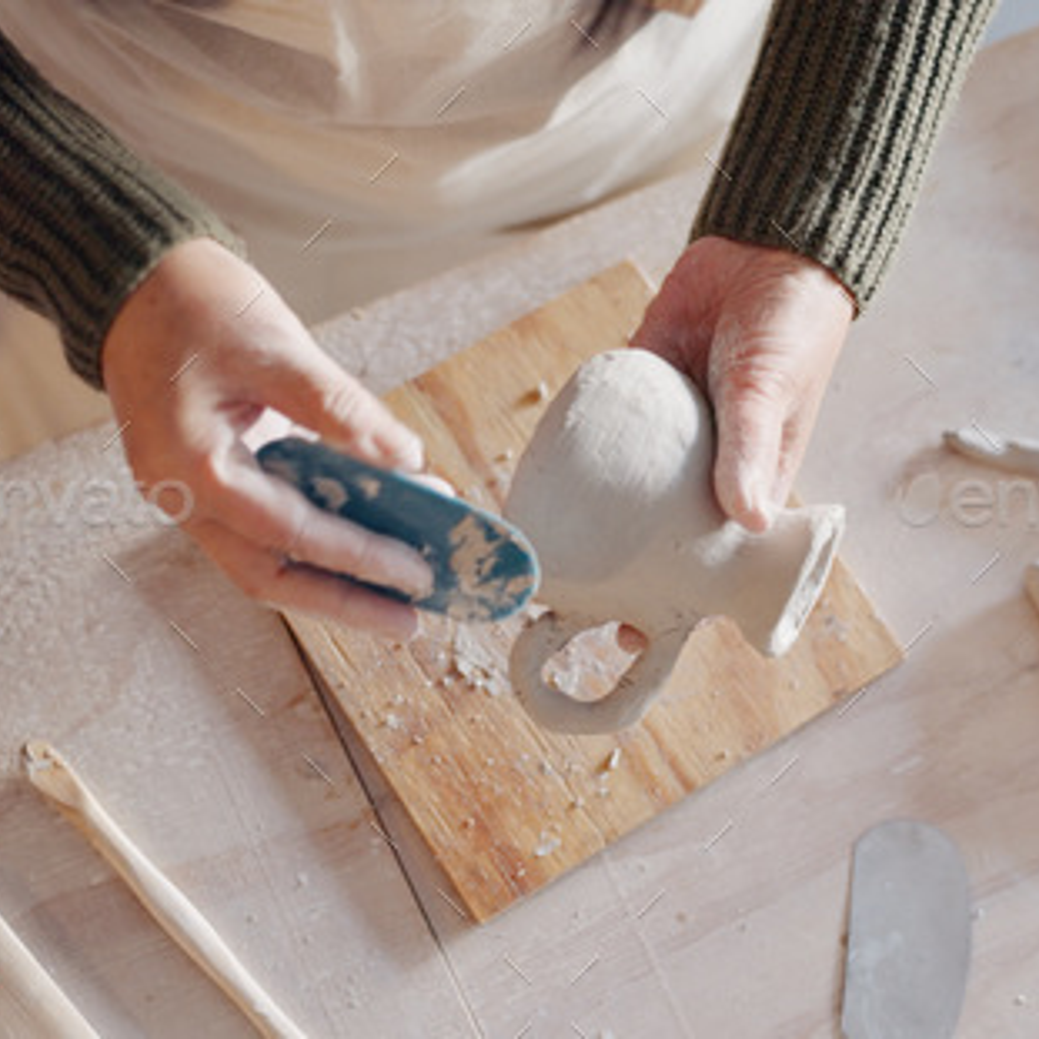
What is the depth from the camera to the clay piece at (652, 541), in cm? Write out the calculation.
Opposite edges: (624, 347), (624, 731)
Actual size across the view ≈ 17.8 cm
Apparent size = 731 − 347 = 384 px
Focal length ≈ 1660 px
Distance = focal length × actual size / apparent size = 1660 × 17.8 / 384 = 76.9 cm
